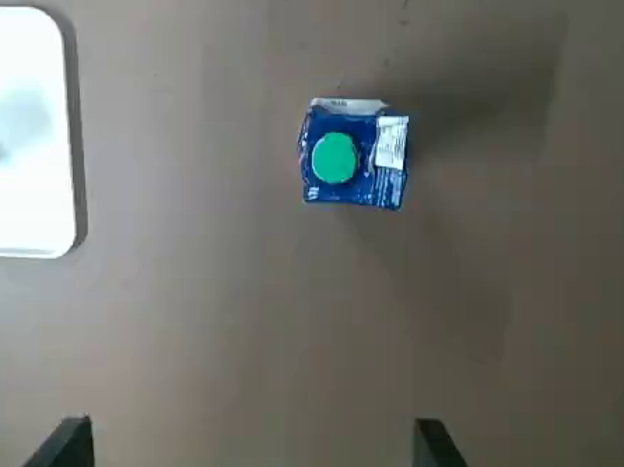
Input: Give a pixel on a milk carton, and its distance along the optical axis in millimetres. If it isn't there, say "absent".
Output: (353, 154), 381 millimetres
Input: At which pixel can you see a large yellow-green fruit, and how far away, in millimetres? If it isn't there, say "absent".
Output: absent
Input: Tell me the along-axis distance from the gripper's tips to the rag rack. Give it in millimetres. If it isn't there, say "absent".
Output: absent
